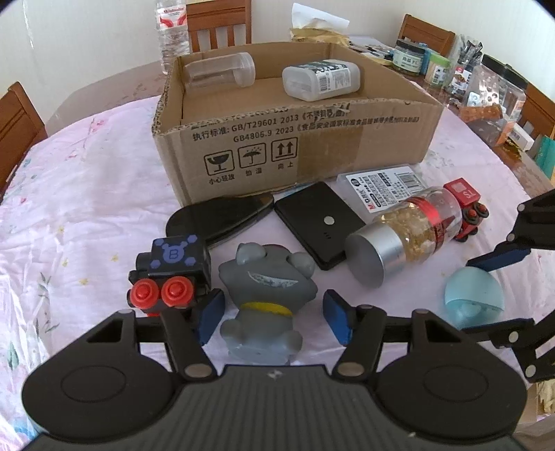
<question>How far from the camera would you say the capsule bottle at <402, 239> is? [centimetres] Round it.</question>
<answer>14</answer>
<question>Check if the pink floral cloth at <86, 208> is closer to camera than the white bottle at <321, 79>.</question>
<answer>yes</answer>
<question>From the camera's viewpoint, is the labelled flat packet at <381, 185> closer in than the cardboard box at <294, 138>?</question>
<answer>no</answer>
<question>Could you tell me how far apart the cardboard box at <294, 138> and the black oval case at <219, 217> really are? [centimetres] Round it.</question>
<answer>8</answer>
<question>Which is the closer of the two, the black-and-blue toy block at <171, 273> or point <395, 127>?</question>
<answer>black-and-blue toy block at <171, 273></answer>
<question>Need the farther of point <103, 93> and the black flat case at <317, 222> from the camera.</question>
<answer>point <103, 93></answer>
